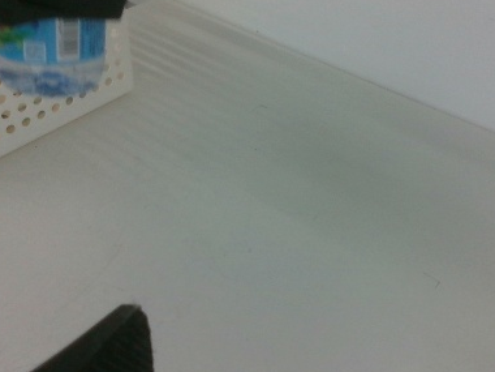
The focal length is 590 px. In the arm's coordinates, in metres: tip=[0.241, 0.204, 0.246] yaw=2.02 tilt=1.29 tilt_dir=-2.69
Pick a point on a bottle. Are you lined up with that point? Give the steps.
Bottle: pixel (51, 48)
Where the gripper would land if lowered vertically: below the picture
Error right in the picture ≈ -0.139 m
Error up in the picture ≈ 0.217 m
Picture right, in the arm's axes = (cos(yaw), sin(yaw)) = (cos(2.02), sin(2.02)) = (-0.434, 0.901)
Picture up, in the arm's axes = (-sin(yaw), cos(yaw)) = (-0.901, -0.434)
Move = error right * picture right + error up * picture up = -0.139 * (-0.434, 0.901) + 0.217 * (-0.901, -0.434) = (-0.135, -0.219) m
Goal = tip + move = (0.241, 0.204) + (-0.135, -0.219) = (0.106, -0.015) m
Distance to move = sqrt((-0.135)^2 + (-0.219)^2) = 0.257 m
Lined up (within 0.02 m)? 0.257 >= 0.02, so no
